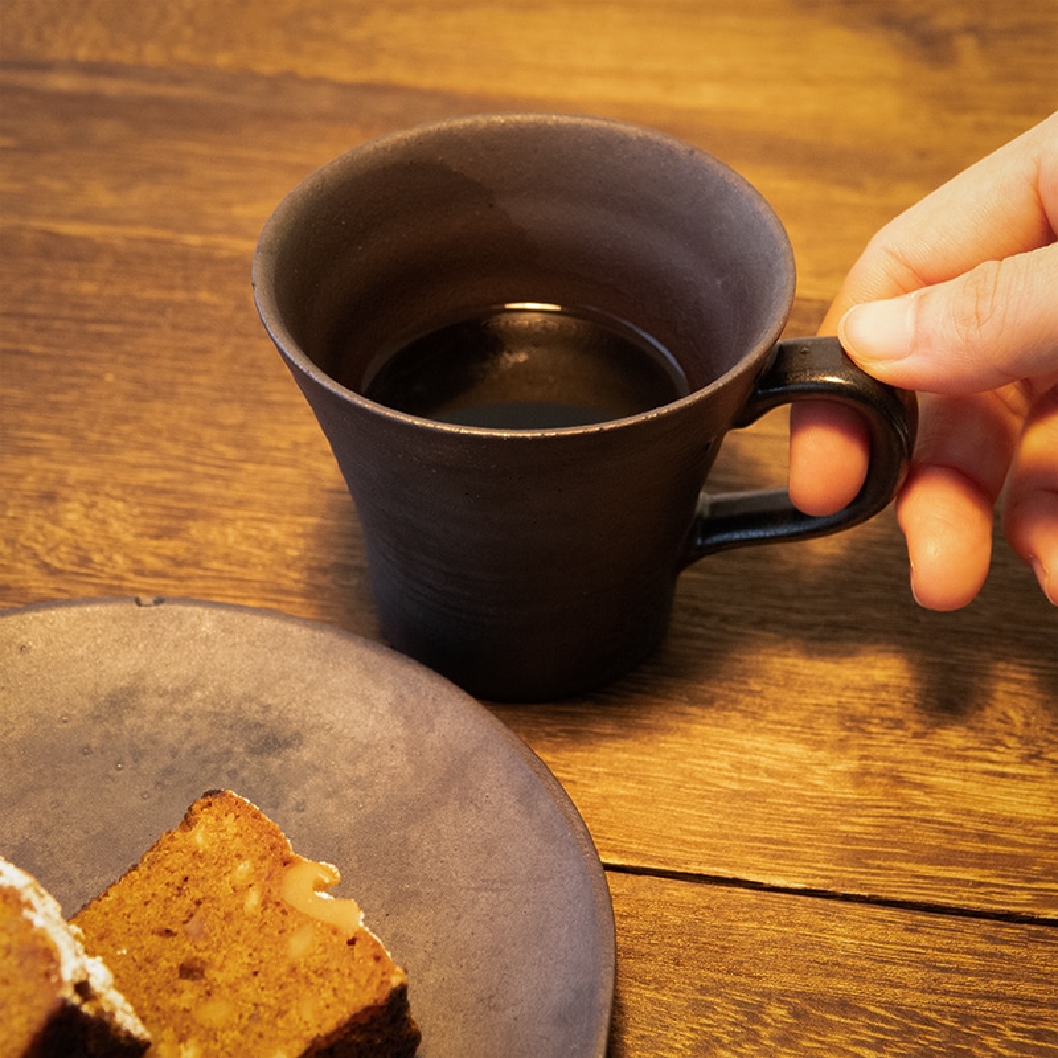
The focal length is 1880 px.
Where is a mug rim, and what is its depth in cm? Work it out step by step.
Location: (470, 127)
Edges: (255, 258), (795, 274)
Apparent span = √((795 - 255)² + (274 - 258)²) = 540 px
Physical span ≈ 9.0 cm
Distance from the camera = focal length × physical span / apparent span = 1880 × 9.0 / 540 = 31.3 cm
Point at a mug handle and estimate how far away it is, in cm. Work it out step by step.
Location: (812, 384)
Edges: (688, 564), (873, 378)
Apparent span = √((873 - 688)² + (564 - 378)²) = 262 px
Physical span ≈ 4.4 cm
Distance from the camera = focal length × physical span / apparent span = 1880 × 4.4 / 262 = 31.6 cm
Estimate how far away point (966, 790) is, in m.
0.34
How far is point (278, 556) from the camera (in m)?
0.37
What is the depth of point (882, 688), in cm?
35.1
